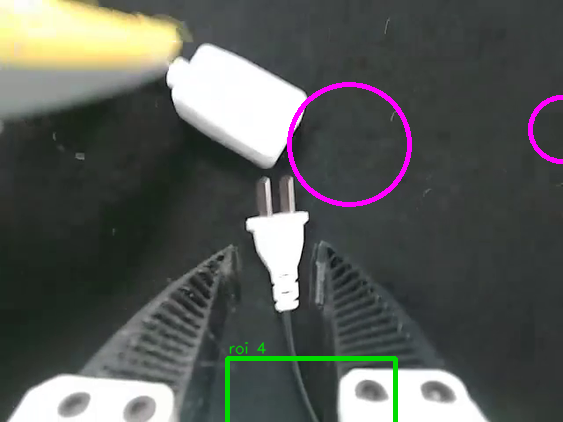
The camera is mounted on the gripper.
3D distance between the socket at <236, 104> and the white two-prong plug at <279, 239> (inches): 2
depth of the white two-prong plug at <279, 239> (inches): 6
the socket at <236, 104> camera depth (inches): 6
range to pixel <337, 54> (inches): 7
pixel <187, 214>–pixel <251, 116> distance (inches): 2
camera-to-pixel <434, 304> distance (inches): 6
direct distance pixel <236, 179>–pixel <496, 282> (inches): 5
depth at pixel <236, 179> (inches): 7
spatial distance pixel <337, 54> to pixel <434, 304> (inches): 5
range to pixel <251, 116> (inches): 6
